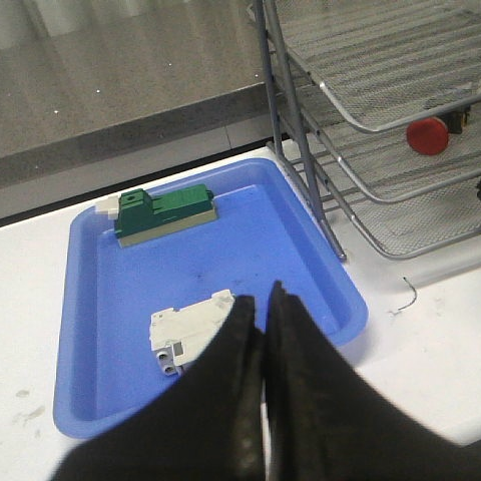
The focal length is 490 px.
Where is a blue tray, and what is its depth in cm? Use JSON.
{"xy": [265, 239], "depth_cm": 53.9}
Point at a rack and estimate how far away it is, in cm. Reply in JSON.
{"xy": [359, 69], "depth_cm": 48.5}
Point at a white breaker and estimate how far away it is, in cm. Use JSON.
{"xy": [180, 331], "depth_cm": 40.9}
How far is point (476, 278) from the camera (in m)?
0.443
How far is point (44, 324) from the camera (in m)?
0.501
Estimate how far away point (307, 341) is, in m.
0.092
